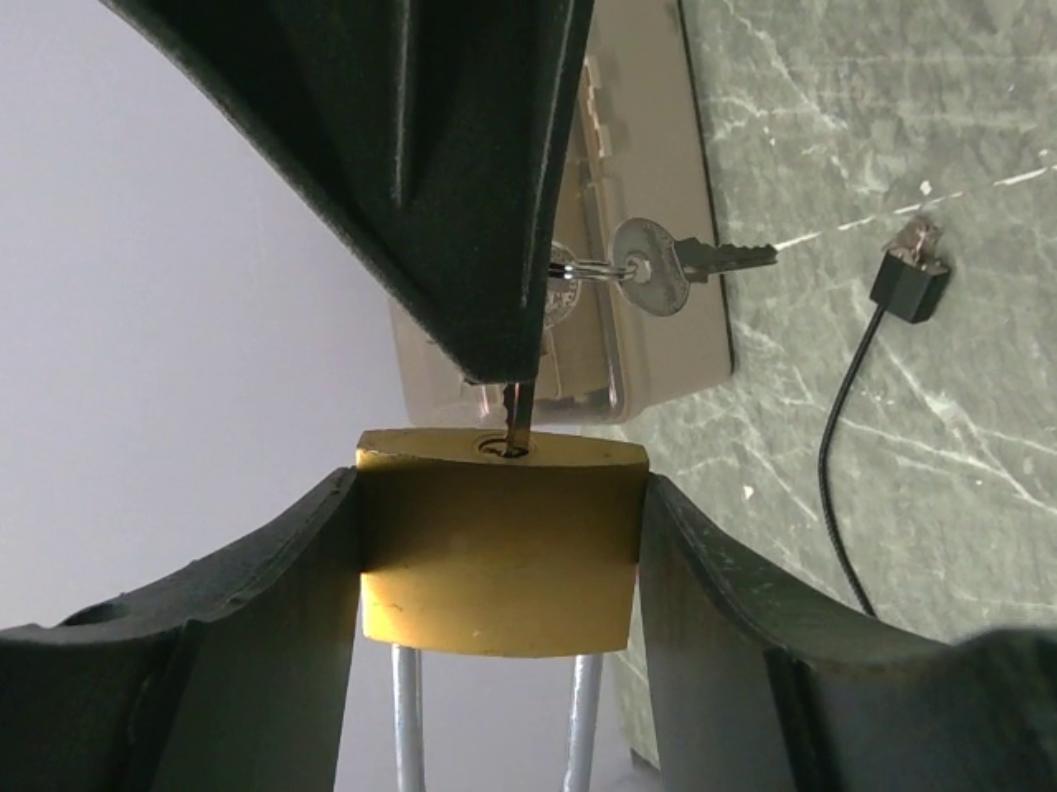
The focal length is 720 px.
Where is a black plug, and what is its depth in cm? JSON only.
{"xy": [914, 276], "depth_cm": 38.3}
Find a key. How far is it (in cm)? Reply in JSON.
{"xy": [671, 263], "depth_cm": 13.6}
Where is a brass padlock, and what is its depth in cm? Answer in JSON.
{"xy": [499, 537], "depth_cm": 13.8}
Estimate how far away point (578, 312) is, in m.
0.49
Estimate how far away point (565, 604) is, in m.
0.14
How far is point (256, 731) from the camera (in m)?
0.08
